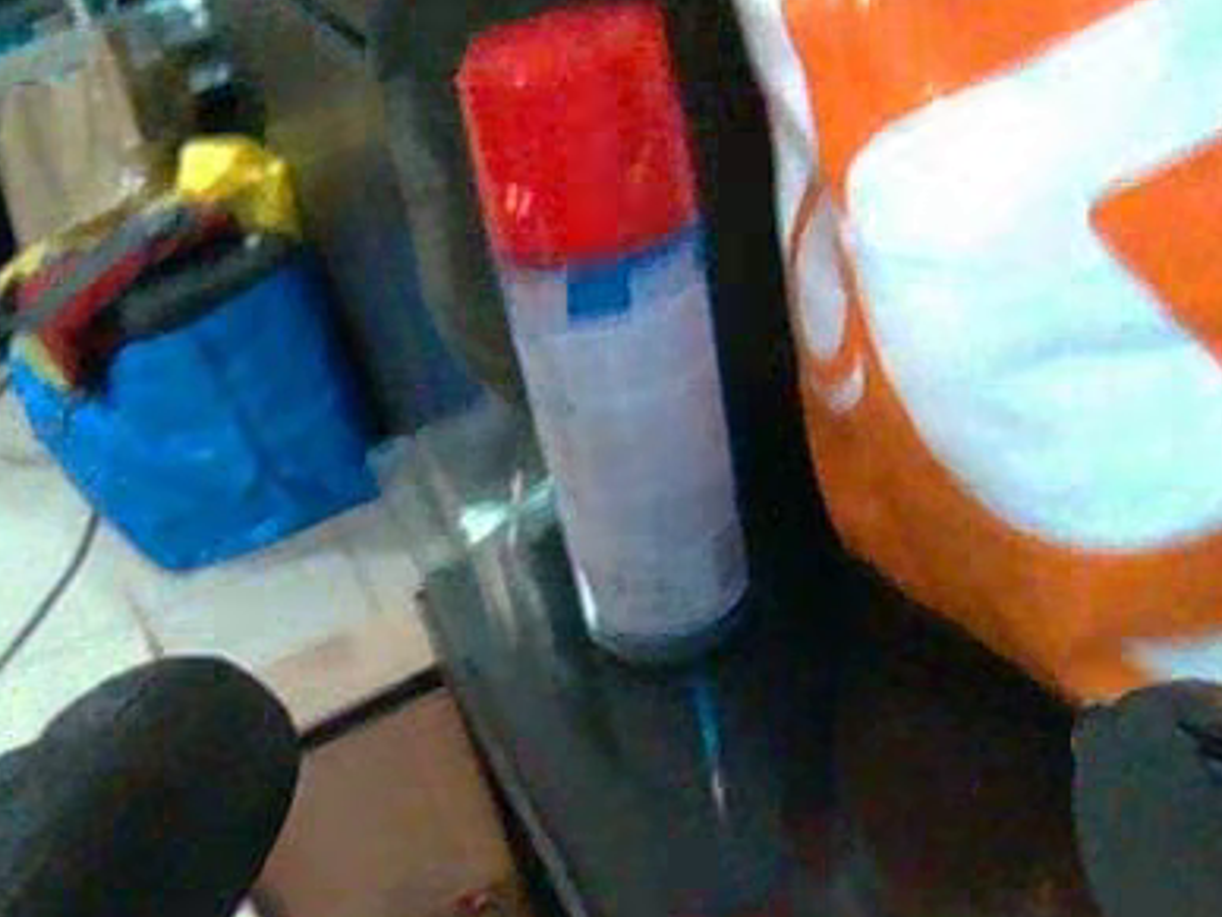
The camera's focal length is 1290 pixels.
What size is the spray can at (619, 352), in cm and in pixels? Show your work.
Physical span ≈ 19.5 cm
Opposite edges: (551, 11), (678, 645)
Span in the image = √((678 - 551)² + (645 - 11)²) = 647 px
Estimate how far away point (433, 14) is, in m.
0.408
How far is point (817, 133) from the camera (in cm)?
30.2
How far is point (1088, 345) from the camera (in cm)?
27.6
